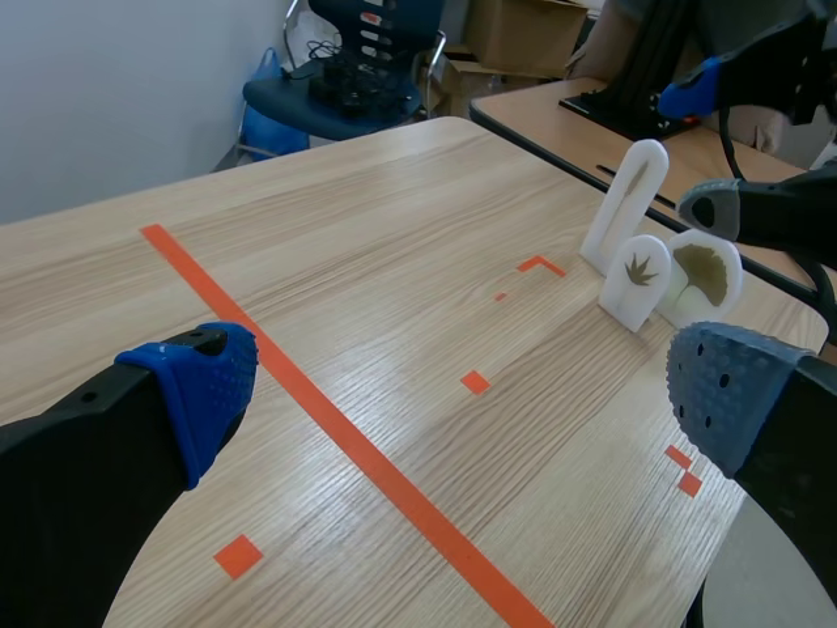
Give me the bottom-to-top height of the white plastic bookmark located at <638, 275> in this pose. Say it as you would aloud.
eight centimetres

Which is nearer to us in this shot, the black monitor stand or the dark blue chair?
the black monitor stand

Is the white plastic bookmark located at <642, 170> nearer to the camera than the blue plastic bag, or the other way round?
the white plastic bookmark

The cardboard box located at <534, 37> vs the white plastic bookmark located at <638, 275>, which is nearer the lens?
the white plastic bookmark

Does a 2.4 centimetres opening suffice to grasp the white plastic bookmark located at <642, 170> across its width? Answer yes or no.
no

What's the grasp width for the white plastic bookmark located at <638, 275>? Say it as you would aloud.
six centimetres

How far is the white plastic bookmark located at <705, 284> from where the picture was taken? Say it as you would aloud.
forty-nine centimetres

